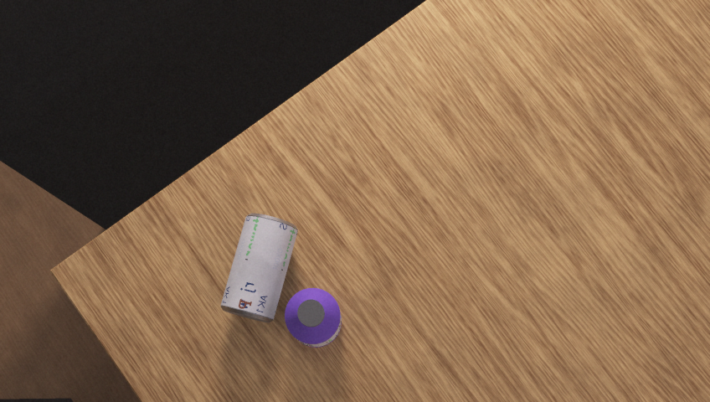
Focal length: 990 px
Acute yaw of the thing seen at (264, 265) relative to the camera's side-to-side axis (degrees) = 75
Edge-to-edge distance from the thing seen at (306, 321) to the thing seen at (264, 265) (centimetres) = 1.6
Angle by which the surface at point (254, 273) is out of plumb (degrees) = 89
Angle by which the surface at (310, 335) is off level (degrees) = 53
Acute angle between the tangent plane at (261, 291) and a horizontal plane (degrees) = 25
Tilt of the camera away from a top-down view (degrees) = 11
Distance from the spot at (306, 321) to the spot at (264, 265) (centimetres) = 11.0
